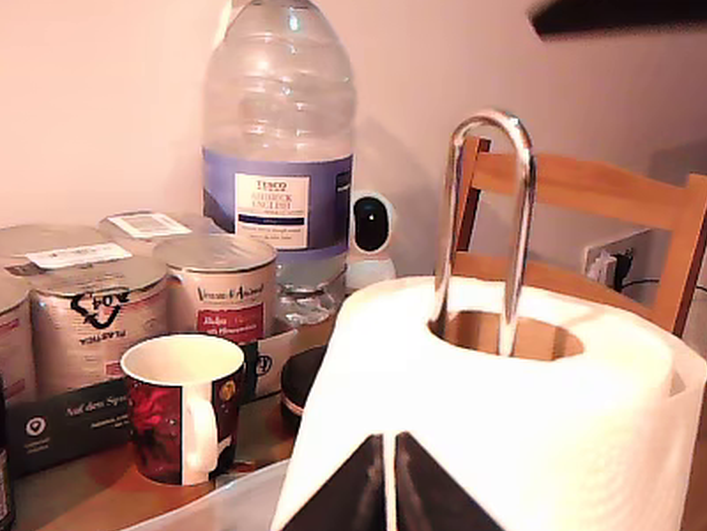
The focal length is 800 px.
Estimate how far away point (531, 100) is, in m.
1.19
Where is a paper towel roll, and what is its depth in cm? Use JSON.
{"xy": [571, 446], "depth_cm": 20.0}
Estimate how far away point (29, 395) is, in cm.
54.8
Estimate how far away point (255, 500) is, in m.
0.53
